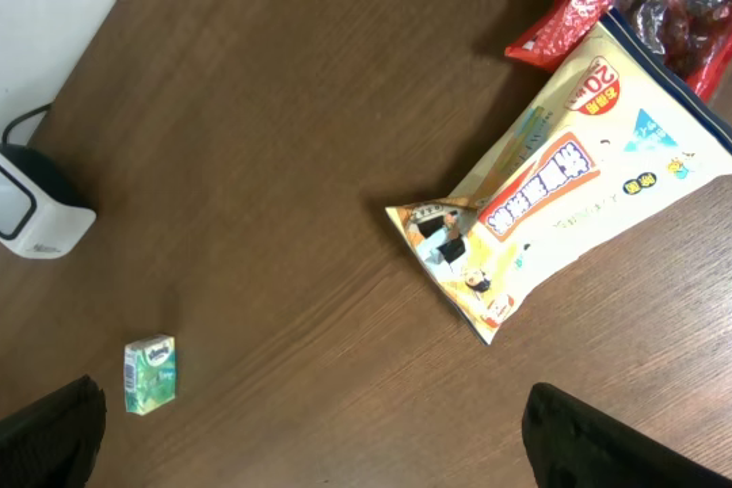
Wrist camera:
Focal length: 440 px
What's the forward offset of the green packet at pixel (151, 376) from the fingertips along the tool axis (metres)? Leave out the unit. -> 0.298
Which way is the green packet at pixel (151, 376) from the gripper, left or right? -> left
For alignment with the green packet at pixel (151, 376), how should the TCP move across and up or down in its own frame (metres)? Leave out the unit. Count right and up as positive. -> (-0.176, -0.255)
